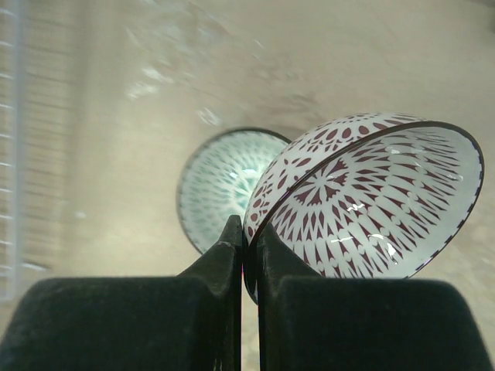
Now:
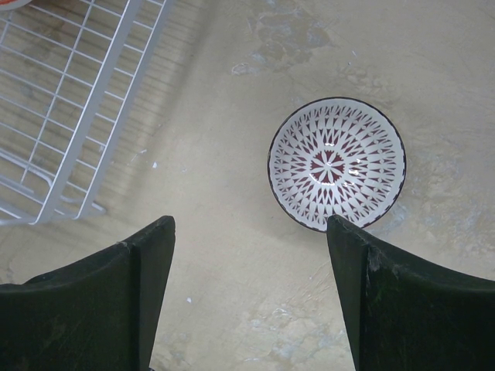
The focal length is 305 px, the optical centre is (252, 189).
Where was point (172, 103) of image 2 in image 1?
[77, 146]
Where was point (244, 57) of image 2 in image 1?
[136, 76]
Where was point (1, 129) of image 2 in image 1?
out of view
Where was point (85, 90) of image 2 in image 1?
out of view
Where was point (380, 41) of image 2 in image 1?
[285, 21]
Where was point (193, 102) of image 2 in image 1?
[98, 139]
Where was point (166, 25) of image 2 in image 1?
[38, 55]
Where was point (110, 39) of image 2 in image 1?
out of view
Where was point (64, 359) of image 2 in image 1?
on the gripper
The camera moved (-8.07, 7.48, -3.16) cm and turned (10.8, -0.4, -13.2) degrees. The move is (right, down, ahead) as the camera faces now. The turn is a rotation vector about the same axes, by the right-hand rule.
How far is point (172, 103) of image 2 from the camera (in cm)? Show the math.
In image 1: (77, 146)
Lens distortion: small
Corrected for the turn = (77, 146) rotated by (-10.8, 0.4, 13.2) degrees = (91, 166)
Disparity in x = 91 - 172 = -81 px
Pixels from centre = 91 - 252 = -161 px
Depth = (focal length * move right - pixels from centre * move ahead) / disparity = (305 * (-8.07) - (-161) * (-3.16)) / (-81) = (-2461.35 - 508.76) / (-81) = -2970.11 / (-81) = 36.7 cm
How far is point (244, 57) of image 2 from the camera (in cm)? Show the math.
In image 1: (136, 76)
Lens distortion: small
Corrected for the turn = (136, 76) rotated by (-10.8, 0.4, 13.2) degrees = (166, 116)
Disparity in x = 166 - 244 = -78 px
Pixels from centre = 166 - 252 = -86 px
Depth = (focal length * move right - pixels from centre * move ahead) / disparity = (305 * (-8.07) - (-86) * (-3.16)) / (-78) = (-2461.35 - 271.76) / (-78) = -2733.11 / (-78) = 35.0 cm
